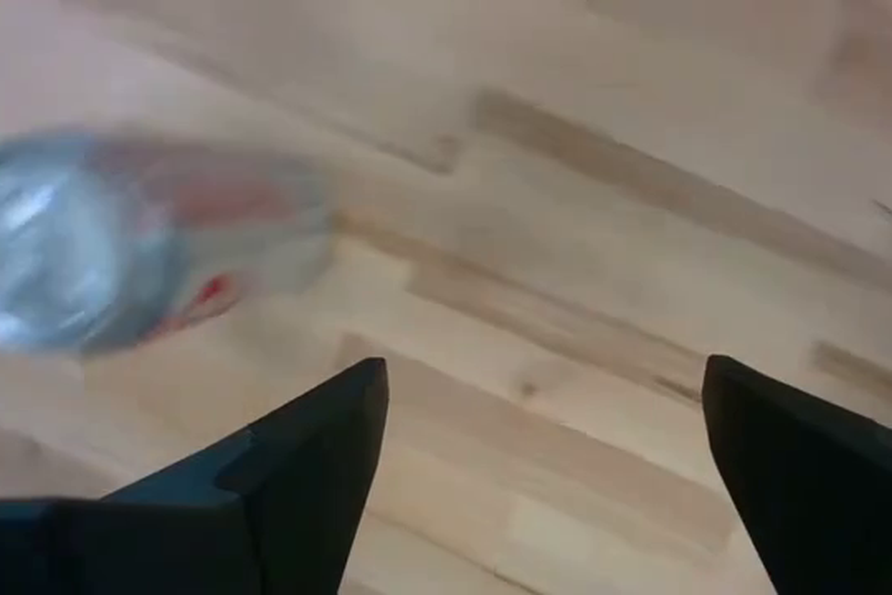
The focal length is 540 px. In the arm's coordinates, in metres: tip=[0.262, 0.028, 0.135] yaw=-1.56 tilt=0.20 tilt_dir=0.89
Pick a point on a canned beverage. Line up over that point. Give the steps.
Canned beverage: at (141, 230)
Where the gripper would land: (576, 266)
Error right in the image ≈ -0.112 m
Error up in the image ≈ 0.027 m
Image right, in the arm's axes = (cos(yaw), sin(yaw)) = (cos(-1.56), sin(-1.56)) = (0.011, -1.000)
Image up, in the arm's axes = (-sin(yaw), cos(yaw)) = (1.000, 0.011)
Move = error right × image right + error up × image up = -0.112 × (0.011, -1.000) + 0.027 × (1.000, 0.011) = (0.026, 0.112) m
New position = tip + move = (0.262, 0.028) + (0.026, 0.112) = (0.288, 0.140) m
Distance to move = √(0.026² + 0.112²) = 0.115 m
Already lined up (within 0.02 m)? 0.115 ≥ 0.02, so no
